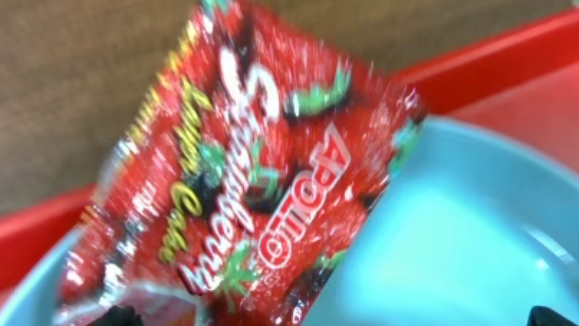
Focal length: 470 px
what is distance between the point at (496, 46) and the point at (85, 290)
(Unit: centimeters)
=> Looks like 11.6 cm.
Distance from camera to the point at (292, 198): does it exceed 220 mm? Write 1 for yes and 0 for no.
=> 0
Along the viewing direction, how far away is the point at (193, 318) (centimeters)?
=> Estimated at 9.8 cm.
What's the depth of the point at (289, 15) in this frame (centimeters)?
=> Close to 14.3 cm.
